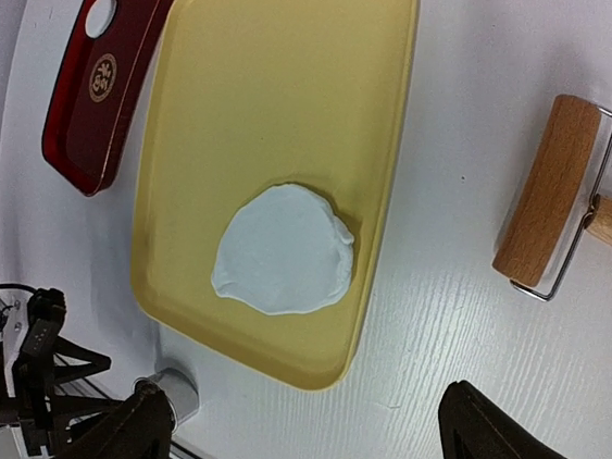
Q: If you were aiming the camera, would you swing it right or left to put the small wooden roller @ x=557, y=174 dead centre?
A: Right.
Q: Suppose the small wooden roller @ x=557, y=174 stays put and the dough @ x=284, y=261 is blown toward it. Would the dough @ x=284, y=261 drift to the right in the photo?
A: Yes.
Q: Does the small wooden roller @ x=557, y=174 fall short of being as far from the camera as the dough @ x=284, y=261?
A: Yes.
